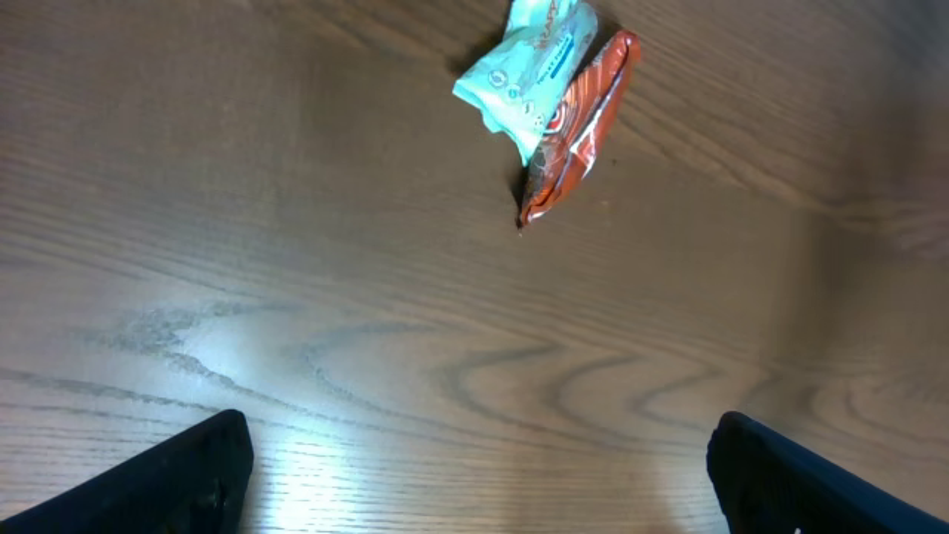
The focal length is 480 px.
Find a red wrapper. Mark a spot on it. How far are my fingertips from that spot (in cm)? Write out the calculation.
Where the fingertips would meet: at (473, 439), depth ≈ 9.5 cm
Red wrapper: at (584, 116), depth ≈ 36.7 cm
Forward = object depth − fingertip depth = 36.7 − 9.5 = 27.2 cm
Right of the fingertips ≈ 8.3 cm
Down from the fingertips ≈ -15.0 cm
Total distance = √(forward² + right² + down²) = √(27.2² + 8.3² + (-15.0)²) = 32.2 cm
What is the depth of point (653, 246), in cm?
43.8
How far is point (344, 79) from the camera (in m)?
0.329
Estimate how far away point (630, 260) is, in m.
0.431
